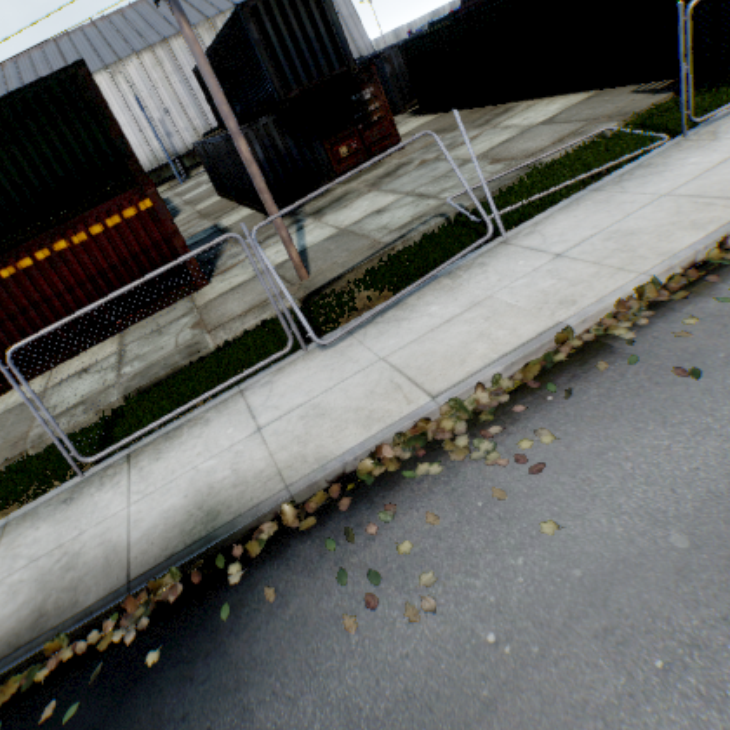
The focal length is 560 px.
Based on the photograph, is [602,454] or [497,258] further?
[497,258]

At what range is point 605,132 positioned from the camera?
1206 cm

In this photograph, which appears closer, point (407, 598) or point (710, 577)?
point (710, 577)

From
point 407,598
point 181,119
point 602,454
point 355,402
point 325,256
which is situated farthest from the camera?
point 181,119

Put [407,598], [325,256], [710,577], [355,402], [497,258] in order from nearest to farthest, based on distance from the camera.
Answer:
[710,577], [407,598], [355,402], [497,258], [325,256]

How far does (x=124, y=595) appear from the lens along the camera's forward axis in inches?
220

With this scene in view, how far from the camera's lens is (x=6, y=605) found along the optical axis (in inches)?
240

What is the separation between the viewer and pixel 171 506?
21.4ft

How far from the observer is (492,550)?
482cm

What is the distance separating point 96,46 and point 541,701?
59399mm

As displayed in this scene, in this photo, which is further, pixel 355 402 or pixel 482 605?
pixel 355 402

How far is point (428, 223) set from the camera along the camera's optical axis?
11374 mm

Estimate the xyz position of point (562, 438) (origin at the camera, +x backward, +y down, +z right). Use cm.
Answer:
(-554, 64, 178)

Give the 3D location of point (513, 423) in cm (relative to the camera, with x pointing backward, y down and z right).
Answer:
(-594, 54, 145)

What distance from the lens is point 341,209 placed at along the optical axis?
1518cm

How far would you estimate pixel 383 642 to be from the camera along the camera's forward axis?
4.48 metres

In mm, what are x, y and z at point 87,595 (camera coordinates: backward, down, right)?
(-5754, 2369, -2901)

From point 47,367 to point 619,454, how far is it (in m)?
12.9

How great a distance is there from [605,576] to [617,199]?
6499mm

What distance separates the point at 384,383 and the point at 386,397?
0.31m

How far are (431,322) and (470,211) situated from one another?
4549 mm

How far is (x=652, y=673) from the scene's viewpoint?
3768 mm

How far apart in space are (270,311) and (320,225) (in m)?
4.93
